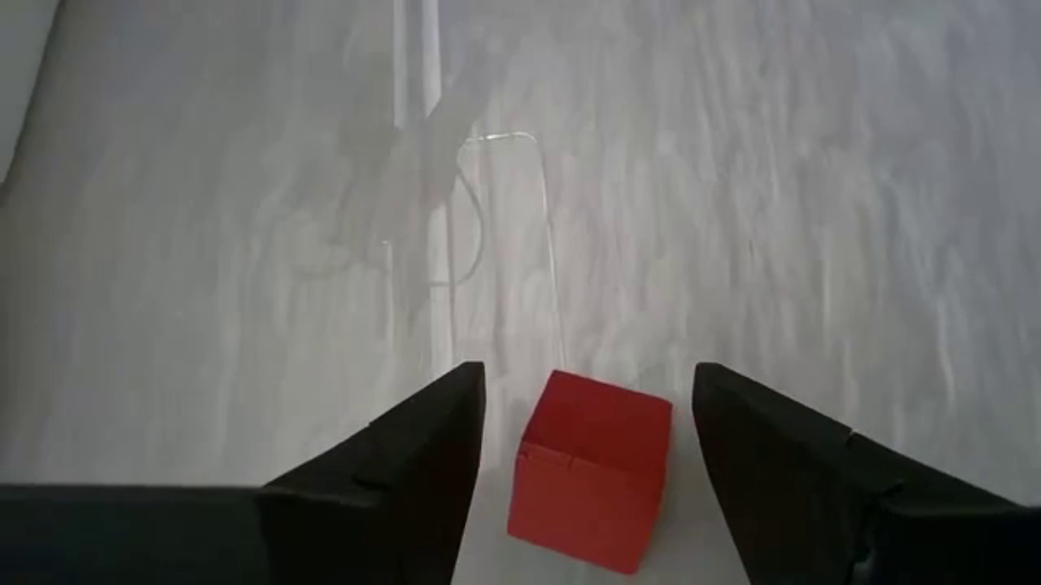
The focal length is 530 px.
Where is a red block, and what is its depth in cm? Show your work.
Pixel: (594, 444)
Endpoints: (568, 554), (614, 386)
Apparent size = sqrt((614 - 568)^2 + (554 - 386)^2) = 174 px
True size: about 3.8 cm
Depth = focal length * true size / apparent size = 530 * 3.8 / 174 = 11.6 cm
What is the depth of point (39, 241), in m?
0.170
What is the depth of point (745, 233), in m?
0.138
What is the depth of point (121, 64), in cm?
18.8
